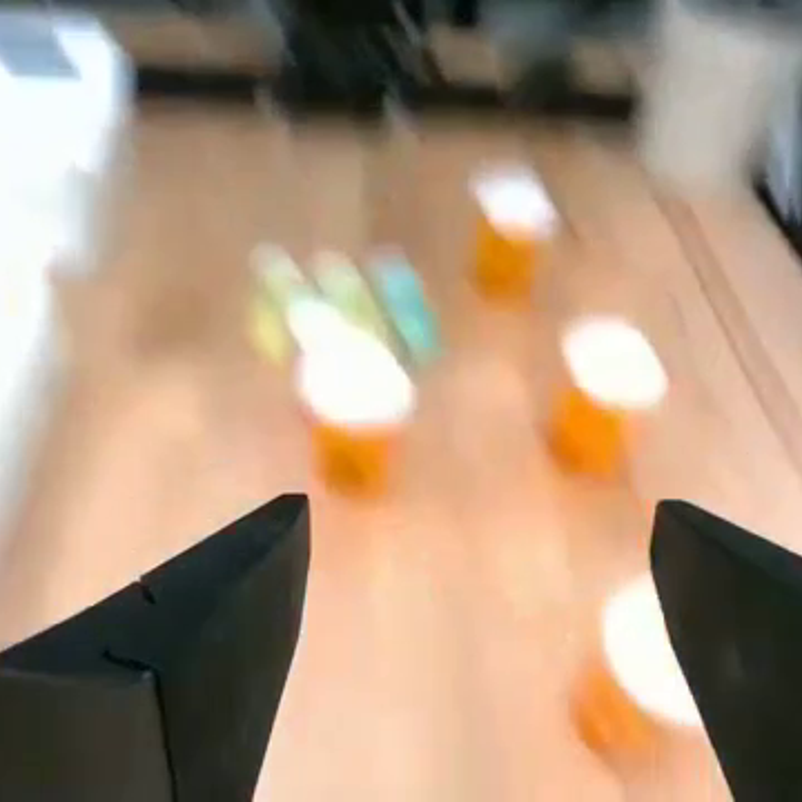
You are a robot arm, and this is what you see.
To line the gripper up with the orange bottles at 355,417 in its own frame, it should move 4.0 cm left and 6.0 cm down.
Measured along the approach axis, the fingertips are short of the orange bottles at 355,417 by 20.8 cm.
